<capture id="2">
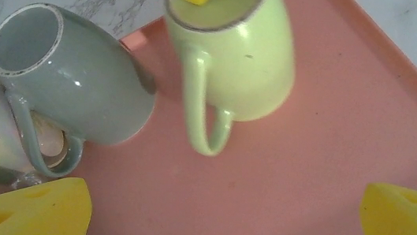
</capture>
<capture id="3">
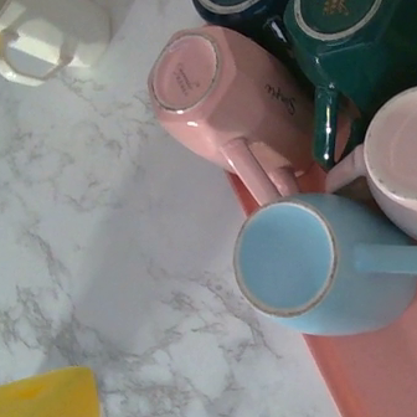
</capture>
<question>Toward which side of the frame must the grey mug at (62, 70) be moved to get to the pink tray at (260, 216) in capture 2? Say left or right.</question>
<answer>Right</answer>
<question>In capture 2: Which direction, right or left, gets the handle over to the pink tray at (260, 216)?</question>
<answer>Right</answer>
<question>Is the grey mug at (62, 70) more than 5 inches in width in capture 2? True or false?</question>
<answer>False</answer>
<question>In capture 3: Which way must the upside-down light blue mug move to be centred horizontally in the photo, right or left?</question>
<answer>Left</answer>
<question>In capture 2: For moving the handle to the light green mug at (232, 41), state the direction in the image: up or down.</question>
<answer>Up</answer>
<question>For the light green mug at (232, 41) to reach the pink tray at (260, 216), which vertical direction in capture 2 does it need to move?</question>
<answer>Down</answer>
